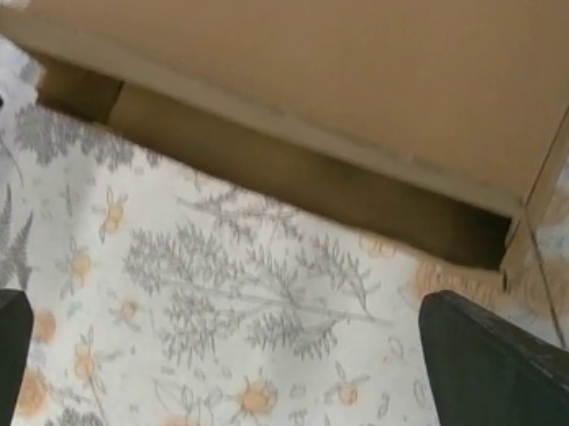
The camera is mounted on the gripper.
[request] is the camera less than 630 millimetres away from the spot at (527, 61)
[reply] Yes
[request] In this image, is the spot at (261, 238) over 230 millimetres away from the camera?
[reply] Yes
[request] How far is the spot at (530, 362) from me, looking through this camera?
[reply] The distance from the camera to the spot at (530, 362) is 103 millimetres.
[request] Taking depth into account, what's the distance between the spot at (530, 362) and the spot at (261, 238)?
[reply] The real-world distance between the spot at (530, 362) and the spot at (261, 238) is approximately 290 millimetres.
[request] distance from camera to the spot at (117, 95)?
[reply] Looking through the camera, the spot at (117, 95) is about 426 millimetres away.
[request] Estimate the camera's range to the spot at (184, 358).
[reply] Looking through the camera, the spot at (184, 358) is about 386 millimetres away.
